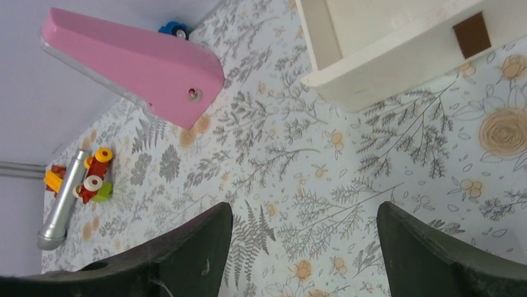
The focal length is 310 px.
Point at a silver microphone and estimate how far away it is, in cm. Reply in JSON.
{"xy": [52, 234], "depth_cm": 67.2}
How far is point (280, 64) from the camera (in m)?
0.406
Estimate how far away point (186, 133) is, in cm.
49.9
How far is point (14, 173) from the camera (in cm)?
81.4
